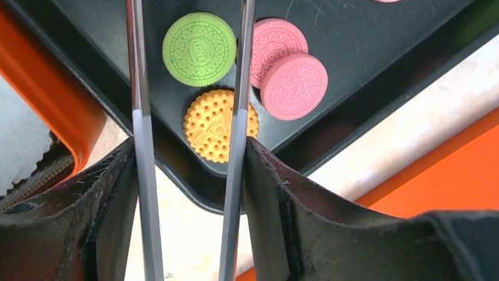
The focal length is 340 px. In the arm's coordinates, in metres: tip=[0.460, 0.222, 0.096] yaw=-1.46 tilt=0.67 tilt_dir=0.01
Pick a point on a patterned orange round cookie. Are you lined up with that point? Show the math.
Patterned orange round cookie: at (208, 118)
Where the gripper would land if it went straight down: (184, 107)
Offset right in the image: about 0.014 m
Offset up in the image: about -0.007 m
Image right, in the arm's axes = (cos(yaw), sin(yaw)) = (cos(-1.46), sin(-1.46)) = (0.111, -0.994)
Image up, in the arm's axes = (-sin(yaw), cos(yaw)) = (0.994, 0.111)
Move = offset right * image right + offset up * image up = 0.014 * (0.111, -0.994) + (-0.007) * (0.994, 0.111) = (-0.005, -0.015) m
Goal = tip + move = (0.460, 0.222) + (-0.005, -0.015) = (0.455, 0.207) m
Length of the move = sqrt((-0.005)^2 + (-0.015)^2) = 0.016 m
Lined up (within 0.02 m)? 0.016 < 0.02, so yes
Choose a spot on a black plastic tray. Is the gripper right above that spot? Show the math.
Black plastic tray: at (385, 45)
Where the gripper would land if it went straight down: (184, 107)
Offset right in the image: about 0.133 m
Offset up in the image: about 0.040 m
Image right, in the arm's axes = (cos(yaw), sin(yaw)) = (cos(-1.46), sin(-1.46)) = (0.111, -0.994)
Image up, in the arm's axes = (-sin(yaw), cos(yaw)) = (0.994, 0.111)
Move = offset right * image right + offset up * image up = 0.133 * (0.111, -0.994) + 0.040 * (0.994, 0.111) = (0.055, -0.128) m
Goal = tip + move = (0.460, 0.222) + (0.055, -0.128) = (0.515, 0.094) m
Length of the move = sqrt(0.055^2 + (-0.128)^2) = 0.139 m
Lined up (within 0.02 m)? 0.139 >= 0.02, so no
